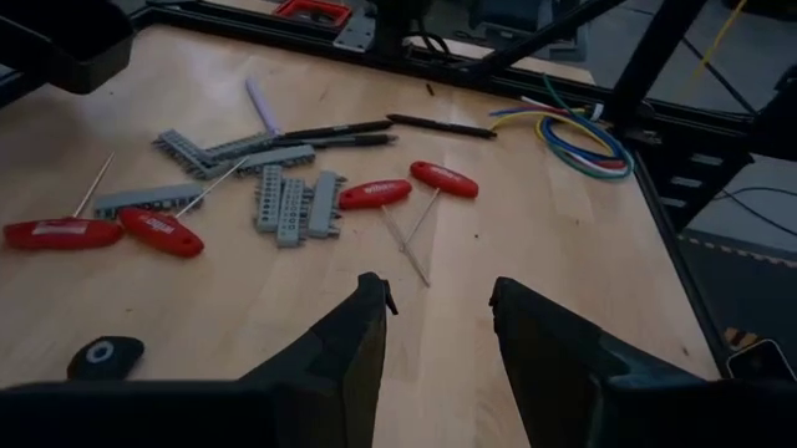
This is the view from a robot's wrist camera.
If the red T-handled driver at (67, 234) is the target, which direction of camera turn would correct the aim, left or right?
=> left
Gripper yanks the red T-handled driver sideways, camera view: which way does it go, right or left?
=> right
